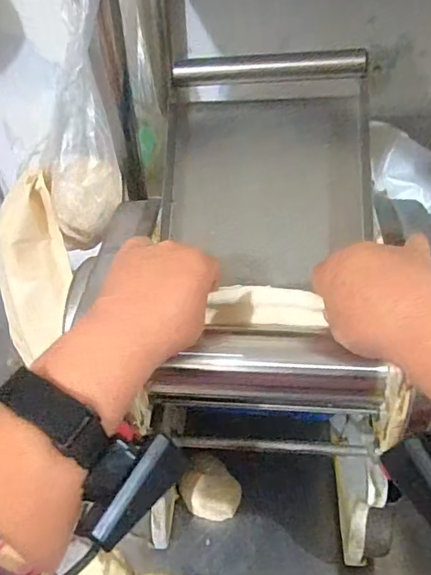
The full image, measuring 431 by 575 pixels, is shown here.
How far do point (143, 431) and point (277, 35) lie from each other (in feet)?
1.896

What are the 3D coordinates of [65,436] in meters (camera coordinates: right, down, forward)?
(-0.078, 0.078, 0.251)

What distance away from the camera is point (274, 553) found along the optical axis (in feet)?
1.872

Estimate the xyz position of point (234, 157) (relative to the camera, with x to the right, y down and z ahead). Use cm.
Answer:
(1.9, -13.1, 51.3)

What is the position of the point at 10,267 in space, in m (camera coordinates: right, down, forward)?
(-0.237, -0.023, 0.564)

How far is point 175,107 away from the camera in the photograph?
50.8cm

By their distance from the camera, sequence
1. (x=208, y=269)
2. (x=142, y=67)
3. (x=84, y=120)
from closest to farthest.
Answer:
(x=208, y=269) < (x=84, y=120) < (x=142, y=67)

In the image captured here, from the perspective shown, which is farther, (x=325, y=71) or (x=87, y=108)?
(x=325, y=71)

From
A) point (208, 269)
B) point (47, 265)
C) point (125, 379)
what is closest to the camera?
point (125, 379)

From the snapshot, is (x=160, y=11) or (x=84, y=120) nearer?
(x=84, y=120)

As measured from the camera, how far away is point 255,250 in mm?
462

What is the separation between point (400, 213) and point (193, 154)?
0.679 ft

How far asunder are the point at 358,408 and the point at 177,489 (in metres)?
0.311

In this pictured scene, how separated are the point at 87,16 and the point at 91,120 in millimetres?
81

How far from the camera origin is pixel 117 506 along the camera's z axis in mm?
260

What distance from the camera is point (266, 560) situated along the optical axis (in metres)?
0.565

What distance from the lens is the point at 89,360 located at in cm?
27.7

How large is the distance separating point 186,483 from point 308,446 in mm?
263

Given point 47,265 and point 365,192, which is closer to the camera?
point 365,192

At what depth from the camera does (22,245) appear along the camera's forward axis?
551 mm

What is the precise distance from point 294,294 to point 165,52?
45.7 centimetres

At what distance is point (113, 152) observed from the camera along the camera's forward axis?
1.568 ft

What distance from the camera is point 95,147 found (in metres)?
0.457
